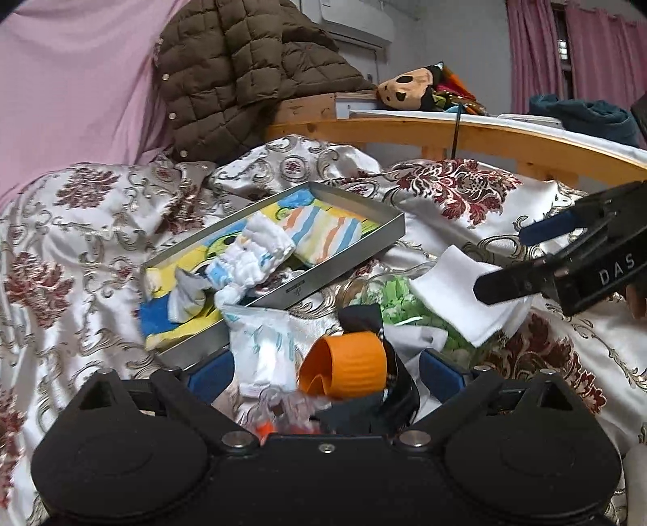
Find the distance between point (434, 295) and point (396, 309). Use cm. roughly 4.9 cm
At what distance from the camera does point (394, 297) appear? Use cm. roughly 28.4 cm
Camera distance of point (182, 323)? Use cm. roughly 35.2 cm
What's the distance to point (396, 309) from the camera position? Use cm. roughly 27.1 cm
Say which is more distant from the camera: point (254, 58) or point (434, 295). point (254, 58)
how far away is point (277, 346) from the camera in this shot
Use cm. roughly 27.7 cm
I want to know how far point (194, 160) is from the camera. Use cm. roughly 80.9 cm
